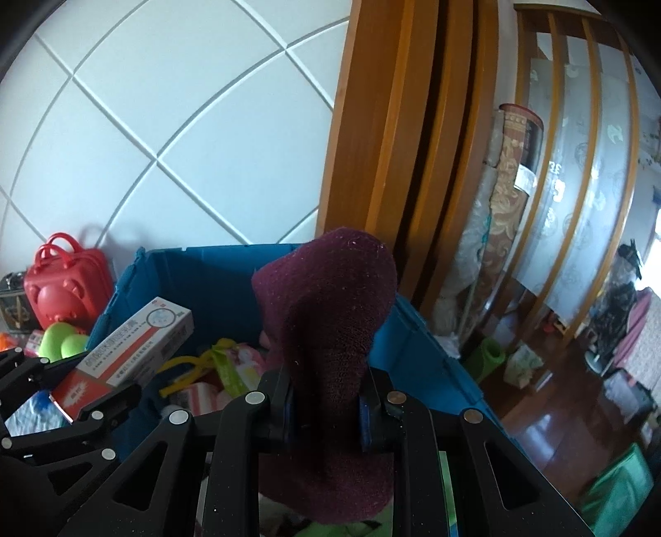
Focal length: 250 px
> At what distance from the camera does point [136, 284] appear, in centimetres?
30 cm, roughly.
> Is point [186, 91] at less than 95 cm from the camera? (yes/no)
yes
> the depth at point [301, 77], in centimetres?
Close to 47 cm.
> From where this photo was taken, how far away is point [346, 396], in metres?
Somewhere near 0.08 m.
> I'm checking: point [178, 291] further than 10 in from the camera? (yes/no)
yes
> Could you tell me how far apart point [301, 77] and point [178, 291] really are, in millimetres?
Around 557 mm, point to point.
